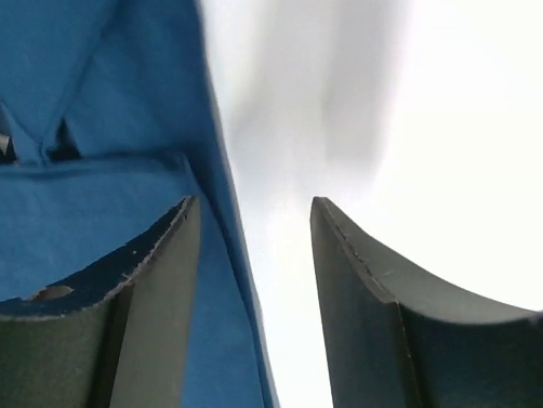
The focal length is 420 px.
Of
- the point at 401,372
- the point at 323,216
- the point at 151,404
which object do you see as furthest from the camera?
the point at 323,216

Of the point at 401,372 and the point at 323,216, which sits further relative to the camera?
the point at 323,216

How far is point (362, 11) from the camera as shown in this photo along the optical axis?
15.3 centimetres

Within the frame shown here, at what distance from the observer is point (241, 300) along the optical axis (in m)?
0.205

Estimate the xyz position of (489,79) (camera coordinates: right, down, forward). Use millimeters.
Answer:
(79, -45, 153)

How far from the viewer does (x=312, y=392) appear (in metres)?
0.224

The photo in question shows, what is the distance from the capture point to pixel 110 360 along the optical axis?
0.068m

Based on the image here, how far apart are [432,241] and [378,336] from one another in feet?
0.380

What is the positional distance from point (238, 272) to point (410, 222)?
0.268 feet

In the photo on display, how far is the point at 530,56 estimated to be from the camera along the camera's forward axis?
0.484 feet

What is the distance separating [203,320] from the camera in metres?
0.211

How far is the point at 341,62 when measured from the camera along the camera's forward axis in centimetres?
16.1

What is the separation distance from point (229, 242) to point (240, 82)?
0.235 feet

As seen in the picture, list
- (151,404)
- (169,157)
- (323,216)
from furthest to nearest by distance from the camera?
1. (169,157)
2. (323,216)
3. (151,404)

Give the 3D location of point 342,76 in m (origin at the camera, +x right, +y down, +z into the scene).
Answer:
(0.027, -0.050, 0.163)

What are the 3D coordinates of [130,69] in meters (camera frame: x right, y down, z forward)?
(-0.056, -0.054, 0.161)

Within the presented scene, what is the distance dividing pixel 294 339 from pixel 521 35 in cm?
16.2

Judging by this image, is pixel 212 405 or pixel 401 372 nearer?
pixel 401 372

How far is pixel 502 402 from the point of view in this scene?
0.140ft

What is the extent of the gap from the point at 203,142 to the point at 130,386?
113 mm

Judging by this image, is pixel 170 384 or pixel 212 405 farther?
pixel 212 405

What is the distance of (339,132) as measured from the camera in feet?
0.562

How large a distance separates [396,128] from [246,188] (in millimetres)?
69
